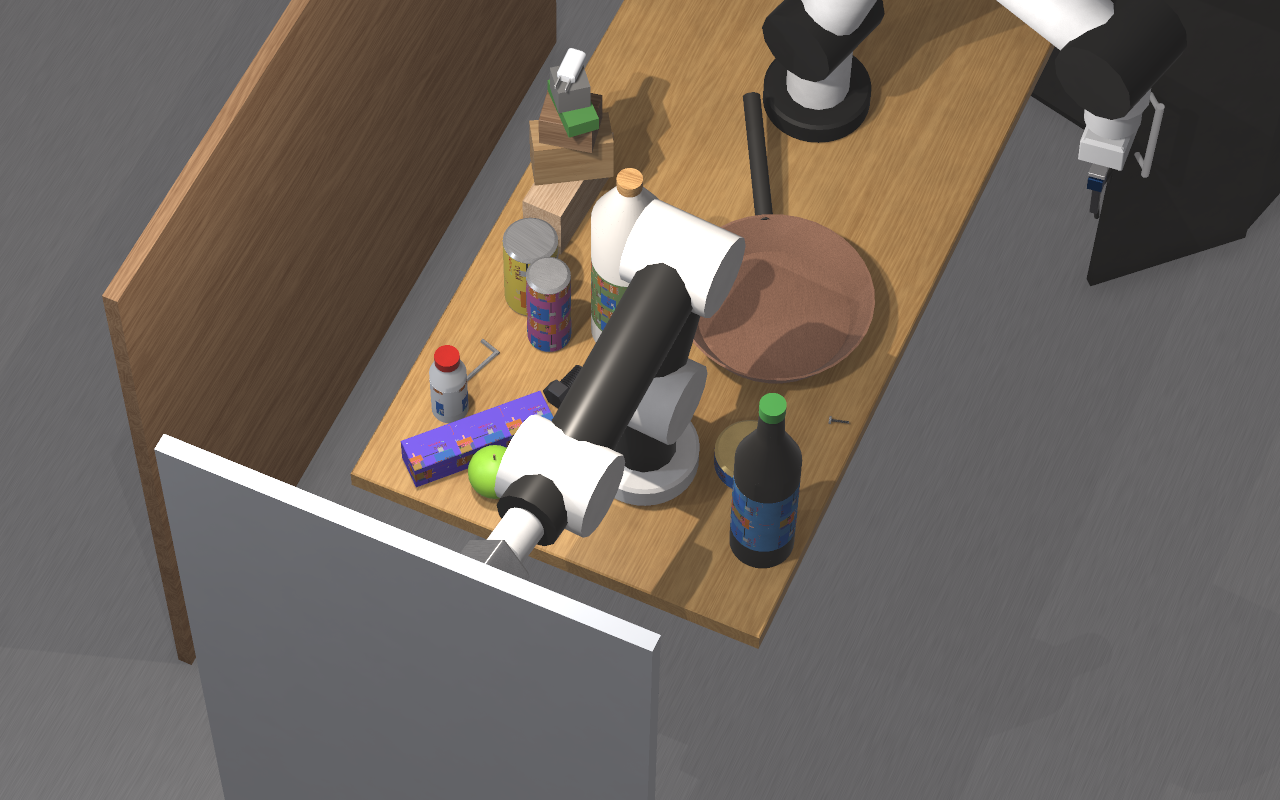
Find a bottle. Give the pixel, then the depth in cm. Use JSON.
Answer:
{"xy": [448, 385], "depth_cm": 417.1}

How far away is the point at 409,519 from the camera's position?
497.3cm

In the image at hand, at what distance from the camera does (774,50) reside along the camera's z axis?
437.1 centimetres

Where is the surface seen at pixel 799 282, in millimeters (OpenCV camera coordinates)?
(195, -143, 4349)

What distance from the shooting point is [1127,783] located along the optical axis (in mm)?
4772

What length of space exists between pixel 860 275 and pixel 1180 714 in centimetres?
89.9

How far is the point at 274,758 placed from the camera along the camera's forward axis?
13.377 ft

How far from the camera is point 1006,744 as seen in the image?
480.0cm

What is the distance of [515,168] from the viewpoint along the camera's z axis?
529.1 cm

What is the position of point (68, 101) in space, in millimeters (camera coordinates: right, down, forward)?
(-857, -448, 5346)

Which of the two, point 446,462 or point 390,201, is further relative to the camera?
point 390,201

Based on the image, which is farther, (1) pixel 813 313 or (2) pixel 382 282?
(2) pixel 382 282

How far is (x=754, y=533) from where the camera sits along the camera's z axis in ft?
13.37

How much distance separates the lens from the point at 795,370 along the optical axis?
168.57 inches

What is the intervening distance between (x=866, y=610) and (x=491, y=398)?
0.86 meters

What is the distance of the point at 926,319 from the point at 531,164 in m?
1.00

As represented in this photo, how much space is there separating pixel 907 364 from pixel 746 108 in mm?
815

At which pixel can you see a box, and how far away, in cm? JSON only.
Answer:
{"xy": [467, 438], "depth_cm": 418.4}
